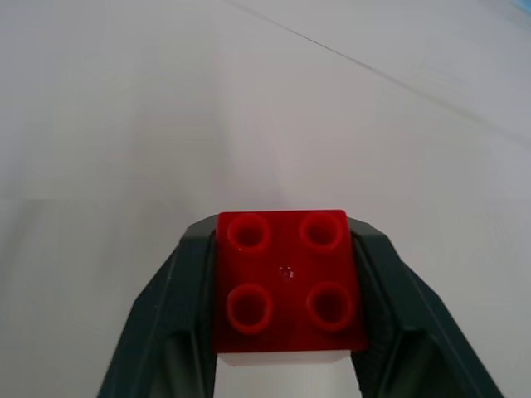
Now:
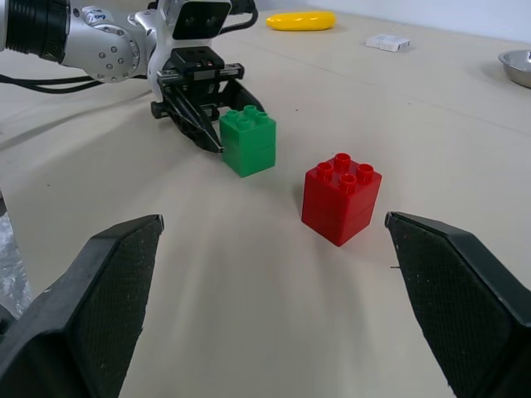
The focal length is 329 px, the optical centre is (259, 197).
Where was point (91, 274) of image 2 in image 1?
on the gripper
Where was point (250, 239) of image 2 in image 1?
out of view
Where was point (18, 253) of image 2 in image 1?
out of view
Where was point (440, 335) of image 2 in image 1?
on the gripper
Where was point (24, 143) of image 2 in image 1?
out of view
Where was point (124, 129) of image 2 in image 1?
out of view
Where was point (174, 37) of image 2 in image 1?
out of view
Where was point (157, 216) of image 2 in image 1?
on the gripper
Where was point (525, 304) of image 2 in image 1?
on the gripper
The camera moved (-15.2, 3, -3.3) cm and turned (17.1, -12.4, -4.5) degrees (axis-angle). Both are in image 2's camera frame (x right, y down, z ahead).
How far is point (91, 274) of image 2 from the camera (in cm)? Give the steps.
Same point in image 1: it moves with the camera, so can't triangulate
Depth by eye ≈ 6.3 cm
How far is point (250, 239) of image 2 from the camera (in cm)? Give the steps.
Same point in image 1: out of view, so can't triangulate
Depth by eye ≈ 19.6 cm
